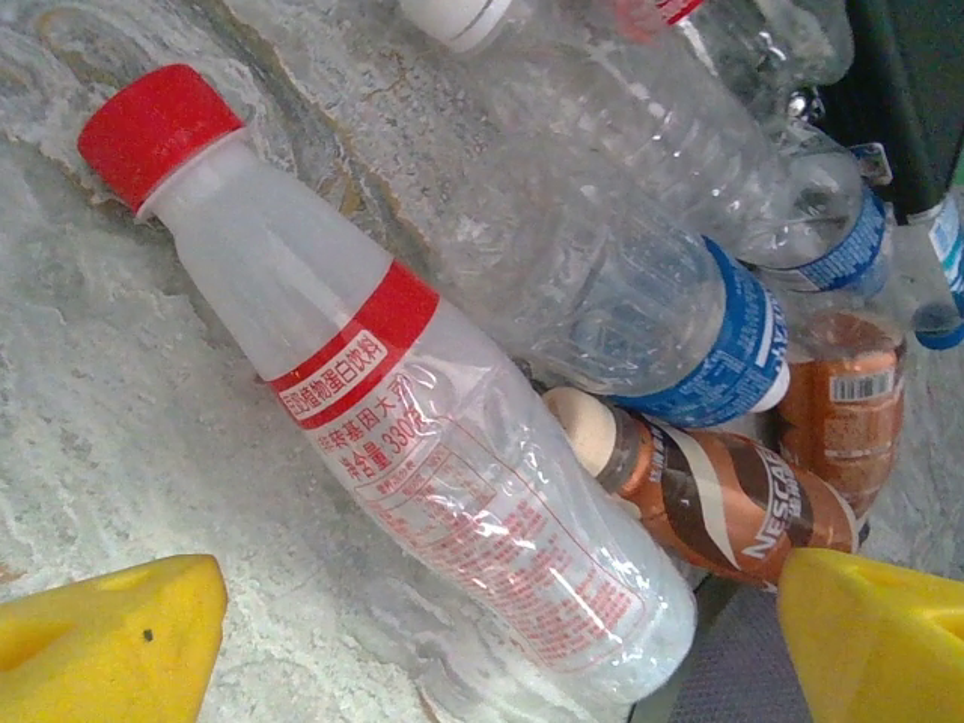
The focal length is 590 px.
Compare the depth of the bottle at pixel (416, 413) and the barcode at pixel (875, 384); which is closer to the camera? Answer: The bottle
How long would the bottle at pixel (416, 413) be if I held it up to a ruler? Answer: 20.0 centimeters
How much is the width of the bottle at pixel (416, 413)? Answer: 4.7 centimeters
